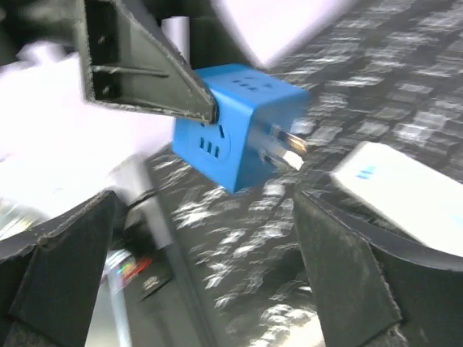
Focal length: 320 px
### Which border of the frame, right or left, lies furthest from the white power strip?
Left.

### A person faces the camera. To push the white power strip toward the blue plug, which way should they slide it, their left or right?
Right.

### Considering only the blue plug and the white power strip, is the white power strip in the background or the foreground?
The background.

### Suppose a radar at the camera lens pinged once. Would the echo off the white power strip arrive before the echo off the blue plug?
No.

